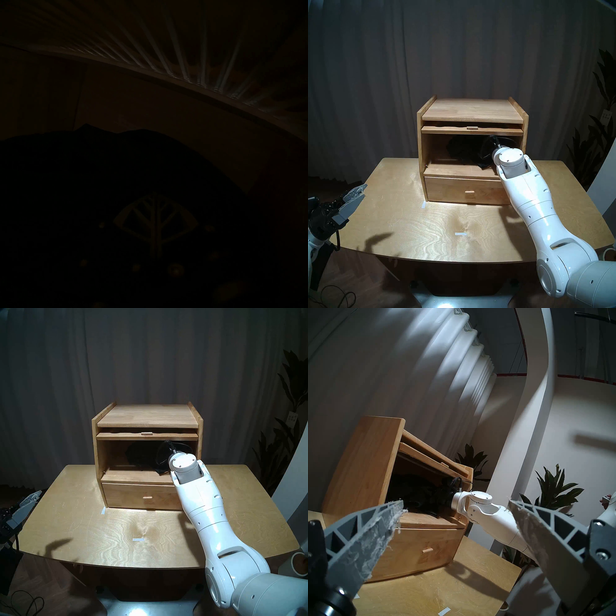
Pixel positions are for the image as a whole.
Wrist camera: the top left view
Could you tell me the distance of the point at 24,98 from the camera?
21.4cm

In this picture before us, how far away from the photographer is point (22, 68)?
0.183 meters

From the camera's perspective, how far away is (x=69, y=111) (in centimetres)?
30.1

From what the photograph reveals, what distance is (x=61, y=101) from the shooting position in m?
0.279

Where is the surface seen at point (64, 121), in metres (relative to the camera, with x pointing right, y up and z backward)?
(-0.188, 0.069, -0.303)

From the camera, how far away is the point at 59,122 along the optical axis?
0.295m

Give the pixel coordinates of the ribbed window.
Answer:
(175, 53)

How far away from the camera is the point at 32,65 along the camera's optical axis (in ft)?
0.645

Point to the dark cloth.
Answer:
[67, 172]

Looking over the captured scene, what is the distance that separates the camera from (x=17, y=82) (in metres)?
0.188

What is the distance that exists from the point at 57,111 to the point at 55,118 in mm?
15

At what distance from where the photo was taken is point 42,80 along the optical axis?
0.227 m

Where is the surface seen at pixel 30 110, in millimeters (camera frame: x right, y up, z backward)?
(-215, 75, -233)
